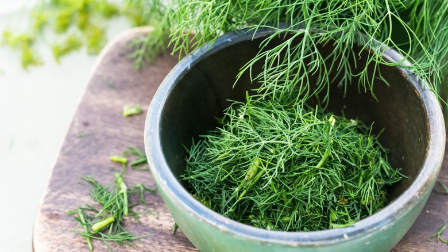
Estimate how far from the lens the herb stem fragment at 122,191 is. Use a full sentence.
The z-distance from the camera to the herb stem fragment at 122,191 is 36.5 cm.
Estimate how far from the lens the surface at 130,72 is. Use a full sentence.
The z-distance from the camera to the surface at 130,72 is 42.1 cm.
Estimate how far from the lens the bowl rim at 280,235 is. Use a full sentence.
The z-distance from the camera to the bowl rim at 280,235 is 28.5 cm.
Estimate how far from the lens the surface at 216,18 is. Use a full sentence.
The z-distance from the camera to the surface at 216,18 is 34.3 cm.
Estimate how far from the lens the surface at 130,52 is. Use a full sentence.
The z-distance from the camera to the surface at 130,52 is 42.8 cm.
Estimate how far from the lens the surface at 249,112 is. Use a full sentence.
The z-distance from the camera to the surface at 249,112 is 33.5 cm.
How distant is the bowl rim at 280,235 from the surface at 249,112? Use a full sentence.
The segment joining the surface at 249,112 and the bowl rim at 280,235 has a length of 7.0 cm.
